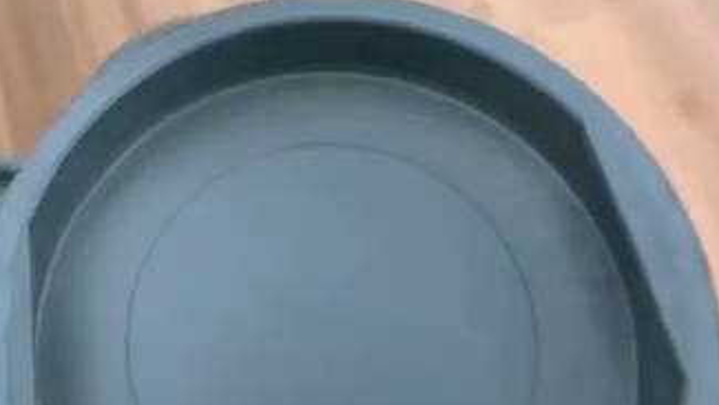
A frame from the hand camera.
If you measured straight from the surface at (x=490, y=262) to the small bluish-grey can at pixel (x=337, y=313) with a ruler, what would you get, in centimeters? 1.6 centimeters
how far away is the surface at (x=450, y=191) from the surface at (x=74, y=297)
Use centimeters. 4.1 centimeters
distance camera the surface at (x=29, y=215)
Use centimeters. 6.7 centimeters
